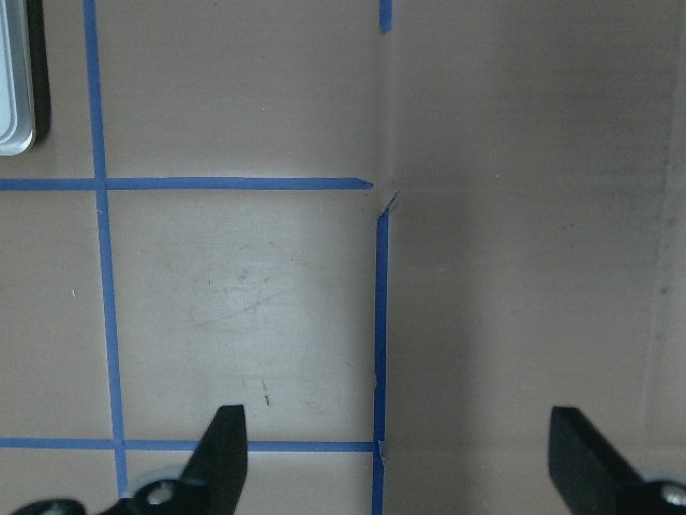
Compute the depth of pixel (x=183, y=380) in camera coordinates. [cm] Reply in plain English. Pixel (x=183, y=380) appears at a camera distance of 43.7 cm.
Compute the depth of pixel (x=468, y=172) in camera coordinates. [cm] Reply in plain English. Pixel (x=468, y=172) appears at a camera distance of 41.2 cm.
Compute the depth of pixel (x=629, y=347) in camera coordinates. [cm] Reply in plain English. Pixel (x=629, y=347) appears at a camera distance of 43.0 cm.
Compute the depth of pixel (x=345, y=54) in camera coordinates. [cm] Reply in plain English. Pixel (x=345, y=54) appears at a camera distance of 39.8 cm.
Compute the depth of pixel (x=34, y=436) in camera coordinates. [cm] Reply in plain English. Pixel (x=34, y=436) appears at a camera distance of 44.4 cm.
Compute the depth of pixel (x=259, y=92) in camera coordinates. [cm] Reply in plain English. Pixel (x=259, y=92) appears at a camera distance of 40.2 cm.
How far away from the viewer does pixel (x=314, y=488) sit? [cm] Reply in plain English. Measured from the camera, pixel (x=314, y=488) is 45.1 cm away.
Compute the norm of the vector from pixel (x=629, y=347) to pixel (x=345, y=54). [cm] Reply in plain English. Taking depth into account, pixel (x=629, y=347) and pixel (x=345, y=54) are 34.7 cm apart.
